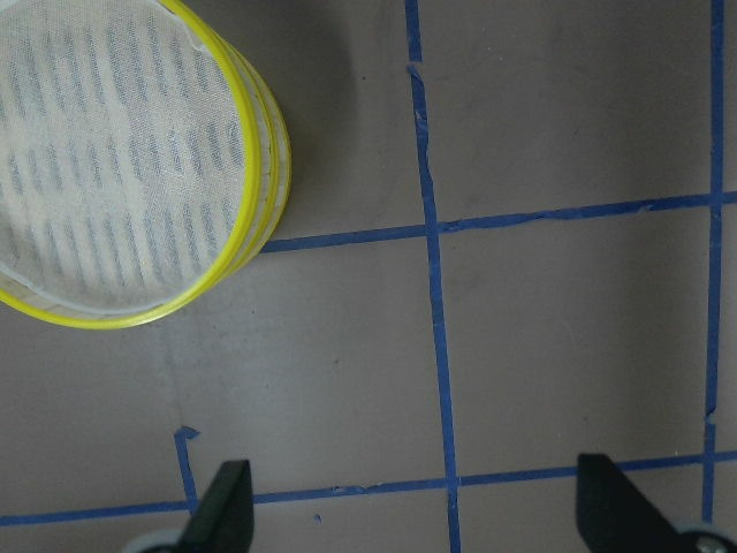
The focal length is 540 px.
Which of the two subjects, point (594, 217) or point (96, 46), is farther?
point (594, 217)

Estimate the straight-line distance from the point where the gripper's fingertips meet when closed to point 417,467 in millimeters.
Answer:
352

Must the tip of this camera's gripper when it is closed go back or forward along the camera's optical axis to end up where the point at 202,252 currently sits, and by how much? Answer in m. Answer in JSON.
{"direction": "forward", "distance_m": 0.206}

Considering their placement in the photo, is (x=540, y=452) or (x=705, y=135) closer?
(x=705, y=135)

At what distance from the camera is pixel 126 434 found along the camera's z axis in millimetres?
490

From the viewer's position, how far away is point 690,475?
488mm

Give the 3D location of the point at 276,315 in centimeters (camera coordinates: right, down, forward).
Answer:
(-8.1, 3.3, 46.4)

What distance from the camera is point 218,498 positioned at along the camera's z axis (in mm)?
124

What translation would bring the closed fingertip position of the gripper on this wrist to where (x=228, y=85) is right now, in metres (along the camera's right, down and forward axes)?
(-0.102, -0.179, 0.180)

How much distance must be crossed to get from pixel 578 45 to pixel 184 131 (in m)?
0.303

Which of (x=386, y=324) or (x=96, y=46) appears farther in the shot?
(x=386, y=324)

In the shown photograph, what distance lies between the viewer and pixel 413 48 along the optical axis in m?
0.418

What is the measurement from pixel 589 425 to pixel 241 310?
1.067 feet

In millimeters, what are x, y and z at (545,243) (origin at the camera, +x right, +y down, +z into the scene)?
(145, -27, 447)

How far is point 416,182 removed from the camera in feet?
1.441

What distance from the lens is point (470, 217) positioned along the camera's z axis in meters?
0.444

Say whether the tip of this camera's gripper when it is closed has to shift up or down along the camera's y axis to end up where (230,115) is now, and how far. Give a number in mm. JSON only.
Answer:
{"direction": "up", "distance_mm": 161}

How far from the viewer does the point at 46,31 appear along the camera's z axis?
333mm

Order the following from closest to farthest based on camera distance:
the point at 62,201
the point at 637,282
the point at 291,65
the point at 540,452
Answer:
the point at 62,201 → the point at 291,65 → the point at 637,282 → the point at 540,452

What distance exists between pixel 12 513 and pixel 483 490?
0.448 meters

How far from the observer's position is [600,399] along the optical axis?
474 mm

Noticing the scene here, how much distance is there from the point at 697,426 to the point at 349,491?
320 millimetres

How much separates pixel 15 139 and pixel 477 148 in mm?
332

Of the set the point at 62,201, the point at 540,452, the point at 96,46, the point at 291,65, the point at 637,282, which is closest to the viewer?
the point at 96,46

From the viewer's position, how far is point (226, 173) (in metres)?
0.355

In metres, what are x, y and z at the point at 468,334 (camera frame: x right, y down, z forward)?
(0.084, 0.050, 0.464)

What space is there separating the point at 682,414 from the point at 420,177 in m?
0.314
